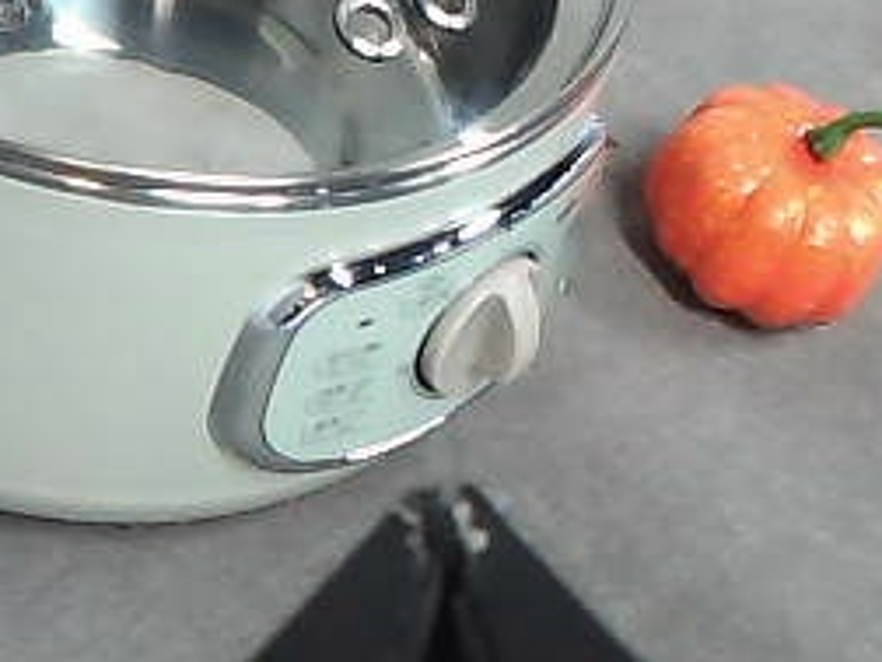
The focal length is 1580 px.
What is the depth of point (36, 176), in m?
0.307
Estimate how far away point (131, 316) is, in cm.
33.1
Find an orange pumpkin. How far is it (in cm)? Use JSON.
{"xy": [778, 197], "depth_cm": 49.0}
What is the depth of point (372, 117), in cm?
48.1
